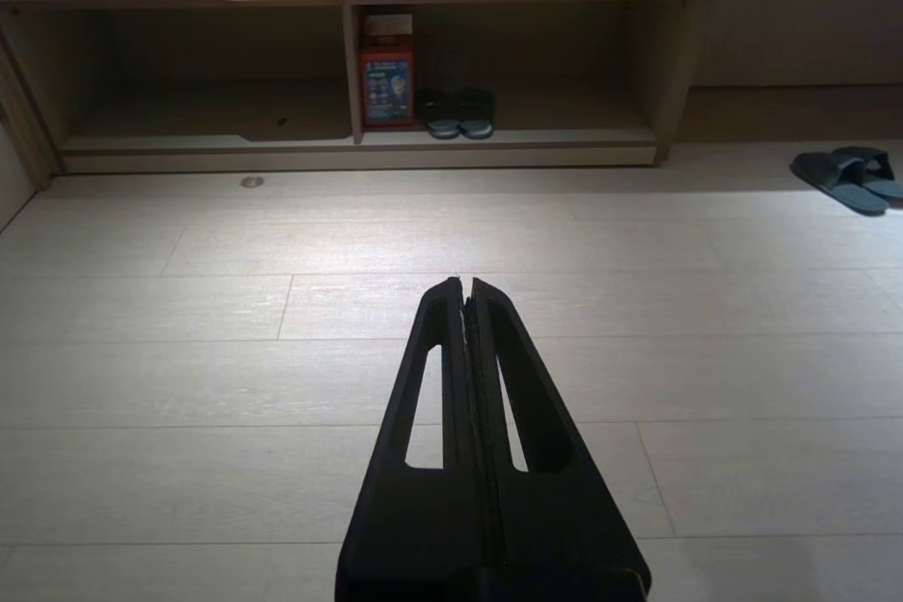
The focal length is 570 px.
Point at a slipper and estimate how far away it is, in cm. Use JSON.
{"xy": [831, 172], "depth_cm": 142.2}
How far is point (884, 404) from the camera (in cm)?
94.0
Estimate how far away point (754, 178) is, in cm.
148.2
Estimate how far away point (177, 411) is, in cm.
95.1
